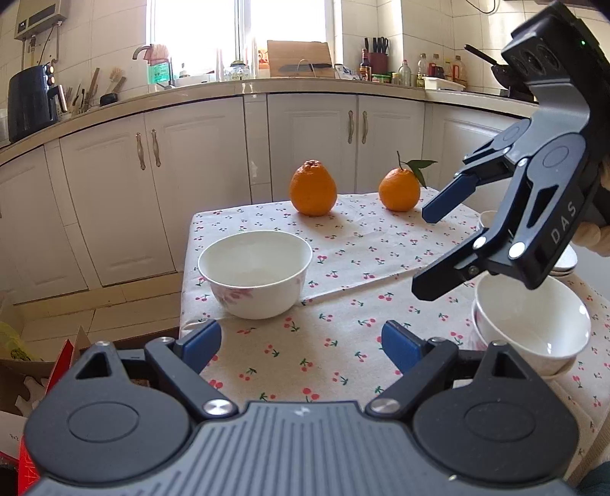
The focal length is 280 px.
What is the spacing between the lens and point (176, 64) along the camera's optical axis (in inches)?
45.74

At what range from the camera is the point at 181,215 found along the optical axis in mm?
1049

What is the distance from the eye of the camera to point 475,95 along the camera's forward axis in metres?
0.797

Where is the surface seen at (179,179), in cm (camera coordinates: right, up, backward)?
(-46.4, 29.1, -98.0)

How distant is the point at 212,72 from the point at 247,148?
63.1 centimetres

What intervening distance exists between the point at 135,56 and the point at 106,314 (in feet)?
3.882

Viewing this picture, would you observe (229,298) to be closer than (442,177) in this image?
Yes

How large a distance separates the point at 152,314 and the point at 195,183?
0.584 meters

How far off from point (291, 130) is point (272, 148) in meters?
0.102

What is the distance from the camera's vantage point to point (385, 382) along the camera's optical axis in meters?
0.204

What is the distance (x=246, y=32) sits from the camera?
1.202 metres

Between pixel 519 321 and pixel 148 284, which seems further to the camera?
pixel 148 284

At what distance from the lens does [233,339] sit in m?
0.246

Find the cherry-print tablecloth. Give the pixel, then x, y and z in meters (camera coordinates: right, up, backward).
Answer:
(336, 343), at (0.030, -0.078, -0.244)

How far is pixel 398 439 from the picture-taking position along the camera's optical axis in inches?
1.75

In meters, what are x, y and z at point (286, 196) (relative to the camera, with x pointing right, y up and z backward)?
(-0.065, 0.249, -1.161)

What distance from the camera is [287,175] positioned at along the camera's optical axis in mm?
1119

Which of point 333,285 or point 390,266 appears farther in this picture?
point 390,266
